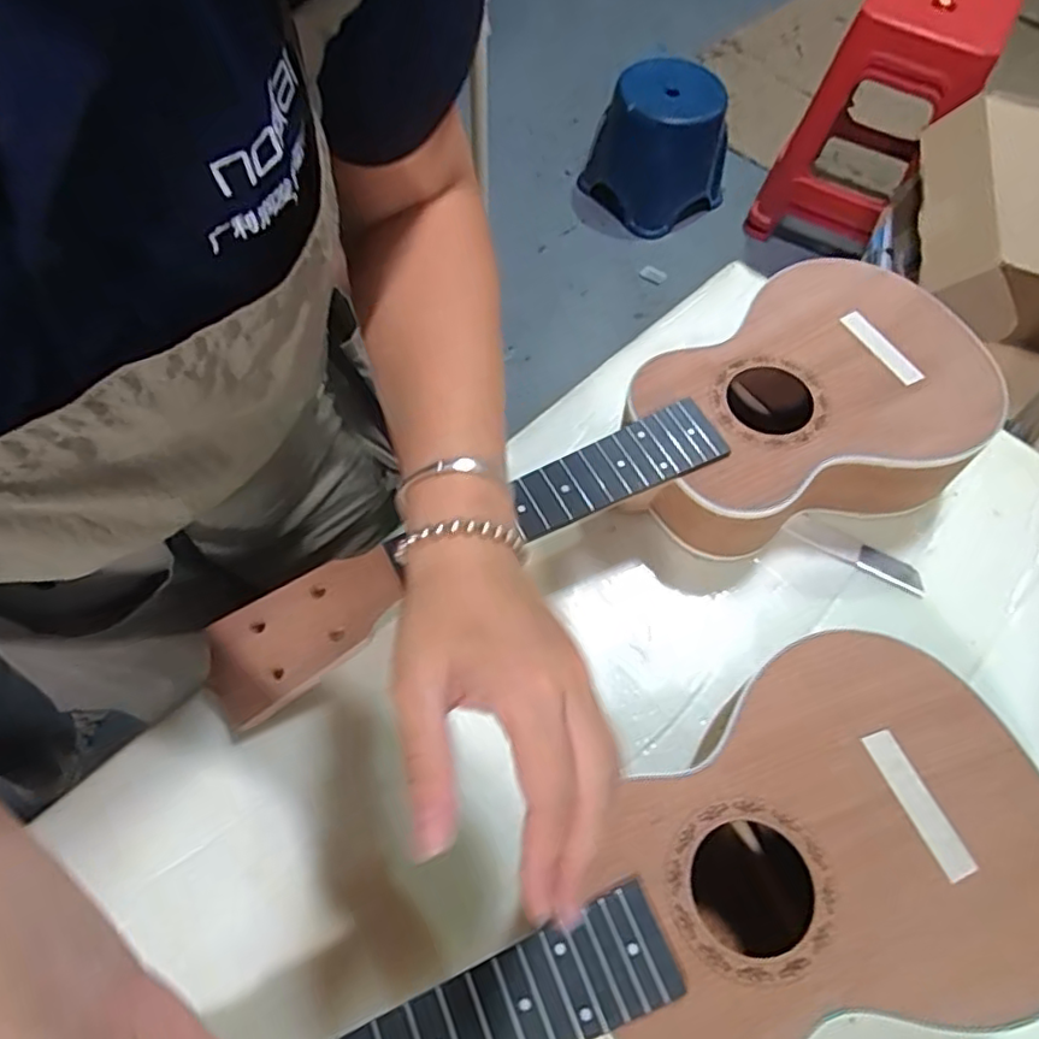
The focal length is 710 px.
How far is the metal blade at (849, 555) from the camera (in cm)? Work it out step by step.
Opposite edges: (790, 521), (923, 581)
True span ≈ 9.8 cm
Span in pixels = √((923 - 790)² + (581 - 521)²) = 146 px
Depth = focal length × true span / span in pixels = 710 × 9.8 / 146 = 47.7 cm
